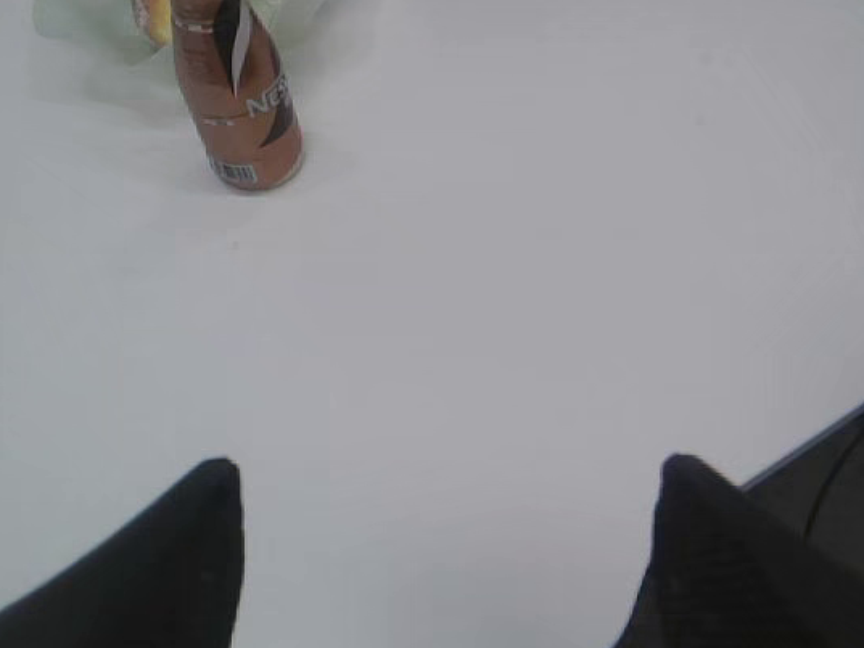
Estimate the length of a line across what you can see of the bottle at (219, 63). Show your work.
True span: about 5.2 cm
Edges: (179, 77), (274, 46)
Span in pixels = sqrt((274 - 179)^2 + (77 - 46)^2) = 100 px
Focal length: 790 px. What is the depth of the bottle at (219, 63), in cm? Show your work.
Depth = focal length * true span / span in pixels = 790 * 5.2 / 100 = 41.1 cm
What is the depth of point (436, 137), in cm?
49.5
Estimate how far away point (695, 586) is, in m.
0.10
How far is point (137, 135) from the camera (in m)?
0.52
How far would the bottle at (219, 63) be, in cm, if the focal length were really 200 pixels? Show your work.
Depth = focal length * true span / span in pixels = 200 * 5.2 / 100 = 10.4 cm
